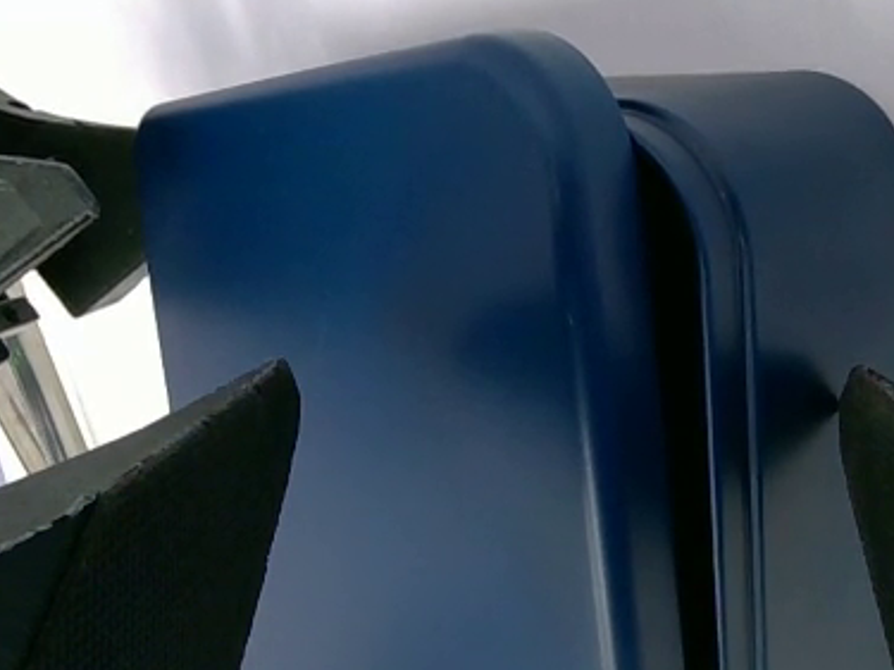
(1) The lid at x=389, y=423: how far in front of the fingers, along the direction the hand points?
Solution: 0.8 cm in the pointing direction.
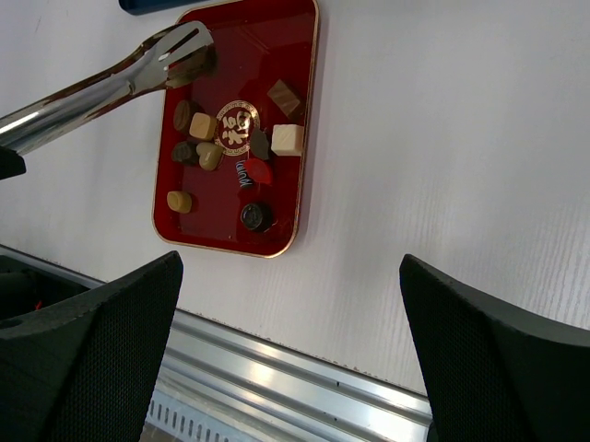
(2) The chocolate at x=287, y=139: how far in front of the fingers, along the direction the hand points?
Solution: 17.4 cm in the pointing direction.
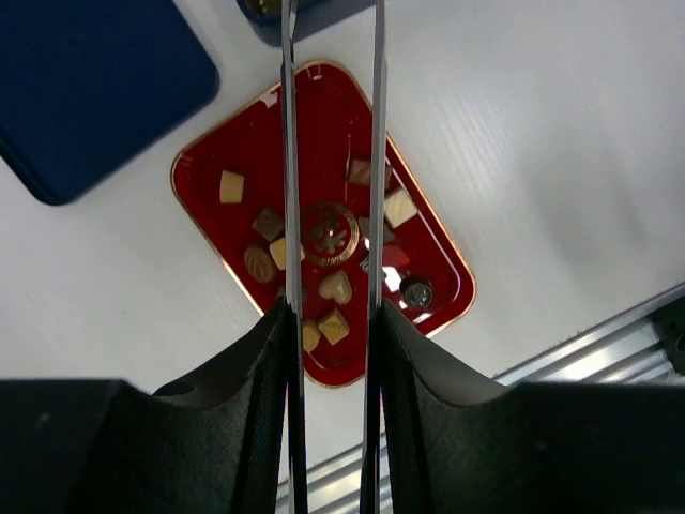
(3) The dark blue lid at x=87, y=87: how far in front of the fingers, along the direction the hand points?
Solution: 23.9 cm in the pointing direction.
